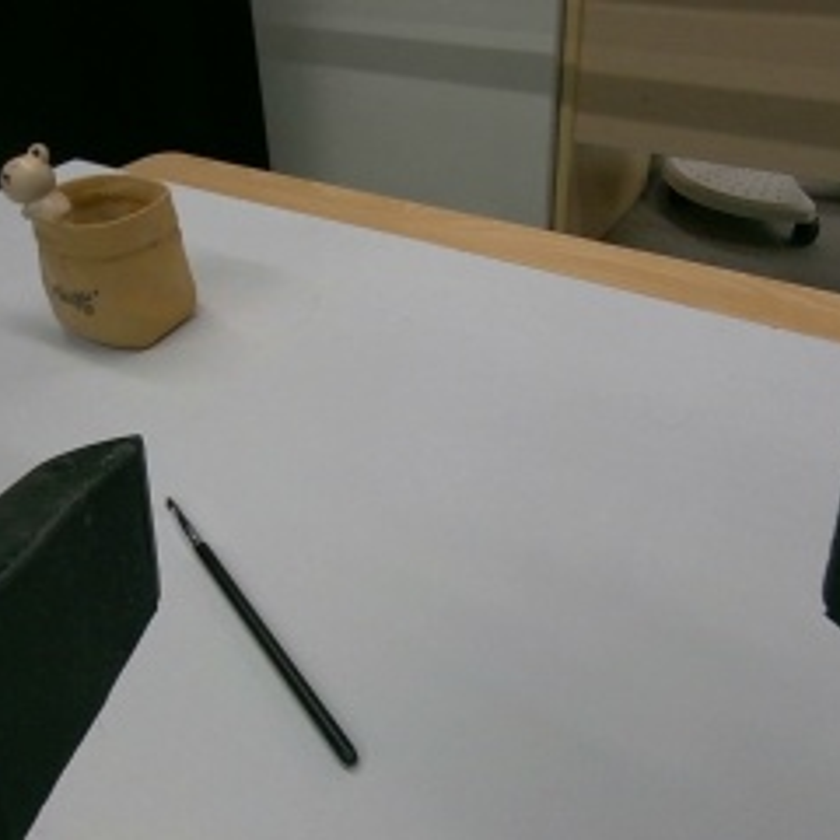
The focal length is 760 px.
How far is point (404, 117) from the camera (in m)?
1.614
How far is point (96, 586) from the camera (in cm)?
7.7
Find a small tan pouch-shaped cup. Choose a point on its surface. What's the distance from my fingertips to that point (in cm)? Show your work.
Where the fingertips would meet: pixel (482, 463), depth ≈ 11.2 cm
Small tan pouch-shaped cup: pixel (117, 271), depth ≈ 40.2 cm
Ahead = object depth - fingertip depth = 40.2 - 11.2 = 29.0 cm
Right of the fingertips ≈ -17.0 cm
Down from the fingertips ≈ -8.5 cm
Straight-line distance = √(ahead² + right² + down²) = √(29.0² + (-17.0)² + (-8.5)²) = 34.7 cm
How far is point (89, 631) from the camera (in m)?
0.075
